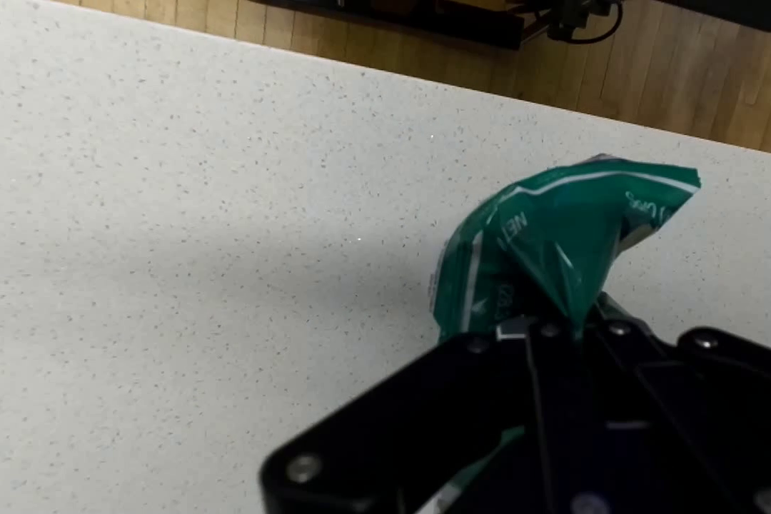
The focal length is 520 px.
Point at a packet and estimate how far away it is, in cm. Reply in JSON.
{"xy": [563, 222], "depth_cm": 14.1}
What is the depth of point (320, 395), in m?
0.450
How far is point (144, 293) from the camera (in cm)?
39.7
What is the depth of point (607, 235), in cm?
14.1
